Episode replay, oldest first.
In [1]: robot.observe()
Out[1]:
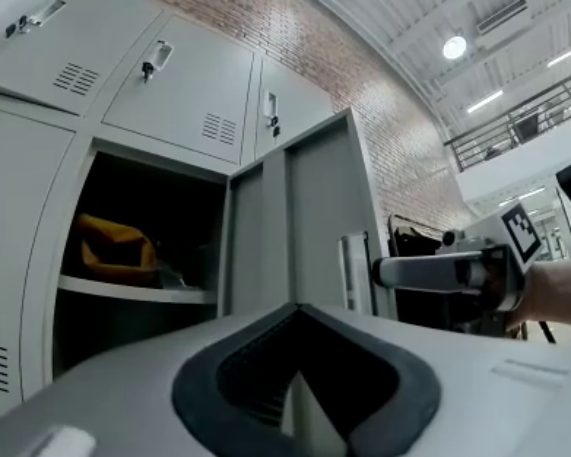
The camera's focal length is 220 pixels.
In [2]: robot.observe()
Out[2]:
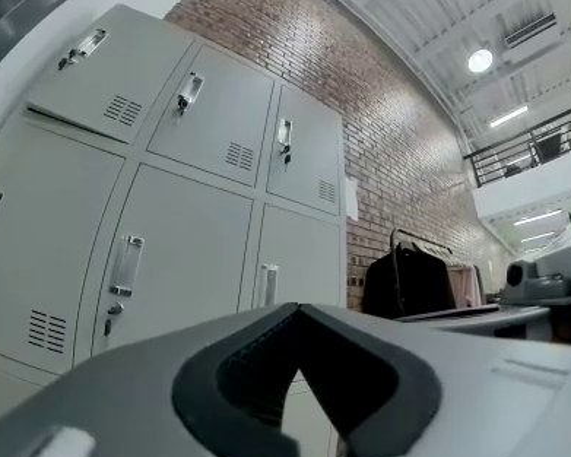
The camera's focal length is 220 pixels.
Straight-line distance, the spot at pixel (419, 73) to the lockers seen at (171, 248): 534 centimetres.
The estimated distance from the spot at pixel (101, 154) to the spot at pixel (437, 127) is 436 centimetres.
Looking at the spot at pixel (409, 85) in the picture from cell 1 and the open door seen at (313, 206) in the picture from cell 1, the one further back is the spot at pixel (409, 85) in the picture from cell 1.
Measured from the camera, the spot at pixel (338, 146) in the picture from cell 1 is 26 centimetres away.
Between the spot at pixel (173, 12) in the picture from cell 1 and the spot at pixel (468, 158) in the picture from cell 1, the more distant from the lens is the spot at pixel (468, 158) in the picture from cell 1.
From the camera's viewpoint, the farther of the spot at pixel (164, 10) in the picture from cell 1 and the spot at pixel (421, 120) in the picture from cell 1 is the spot at pixel (421, 120) in the picture from cell 1.
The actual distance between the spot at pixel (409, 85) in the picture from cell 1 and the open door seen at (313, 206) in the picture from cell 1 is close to 538 centimetres.
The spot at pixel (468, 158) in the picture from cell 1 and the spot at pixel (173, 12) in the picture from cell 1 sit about 530 centimetres from each other.
